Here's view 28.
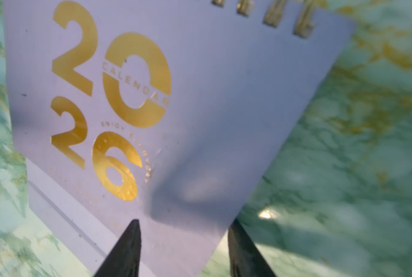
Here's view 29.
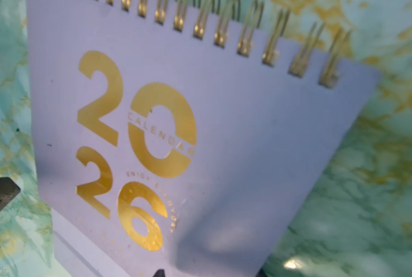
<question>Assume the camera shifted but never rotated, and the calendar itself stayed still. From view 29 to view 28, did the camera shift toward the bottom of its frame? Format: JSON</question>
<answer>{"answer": "yes"}</answer>
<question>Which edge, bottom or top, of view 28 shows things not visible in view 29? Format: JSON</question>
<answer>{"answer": "bottom"}</answer>
